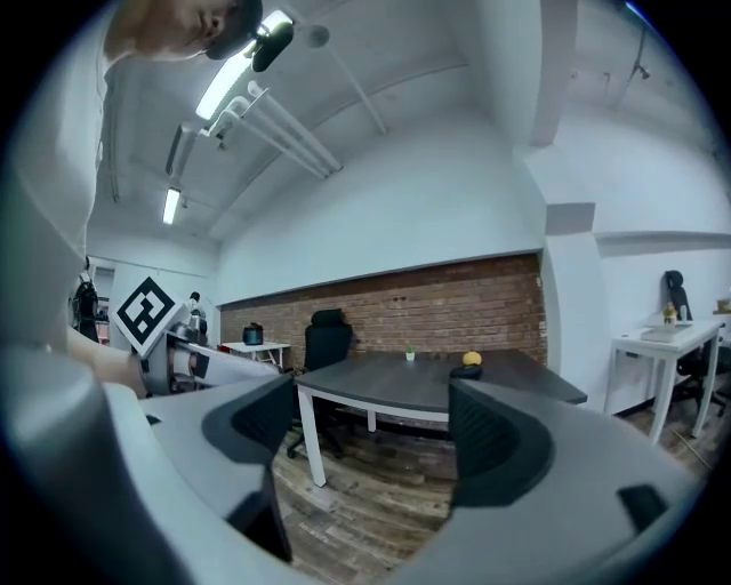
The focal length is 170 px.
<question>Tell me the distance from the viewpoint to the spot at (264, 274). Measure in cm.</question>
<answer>220 cm or so.</answer>
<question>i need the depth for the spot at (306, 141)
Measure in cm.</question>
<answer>The camera is 151 cm from the spot at (306, 141).</answer>
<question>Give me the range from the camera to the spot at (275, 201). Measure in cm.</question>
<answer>About 238 cm from the camera.</answer>
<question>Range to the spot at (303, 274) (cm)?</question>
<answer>I'd say 180 cm.</answer>
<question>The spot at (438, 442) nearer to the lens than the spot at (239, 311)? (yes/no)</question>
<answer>Yes</answer>
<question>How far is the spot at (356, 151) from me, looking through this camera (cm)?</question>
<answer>171 cm, roughly.</answer>
